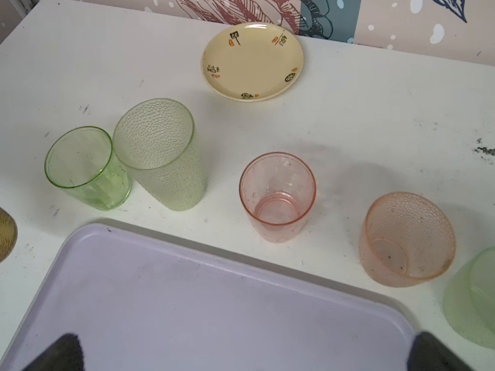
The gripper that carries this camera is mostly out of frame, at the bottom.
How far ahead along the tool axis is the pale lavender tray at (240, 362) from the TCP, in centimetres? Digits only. 13.9
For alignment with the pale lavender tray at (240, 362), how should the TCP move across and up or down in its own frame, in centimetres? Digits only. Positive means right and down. [-0.7, 21.1]
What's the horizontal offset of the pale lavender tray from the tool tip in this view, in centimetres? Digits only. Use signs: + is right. -0.7
